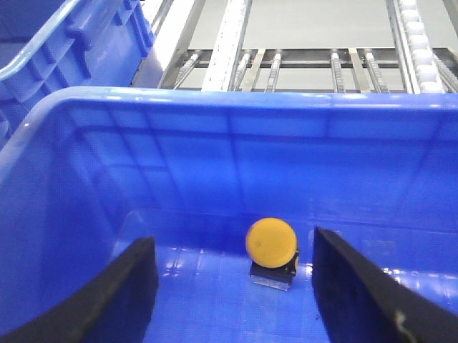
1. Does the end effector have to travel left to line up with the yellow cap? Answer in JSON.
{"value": false}
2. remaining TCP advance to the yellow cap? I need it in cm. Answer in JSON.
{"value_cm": 13.1}
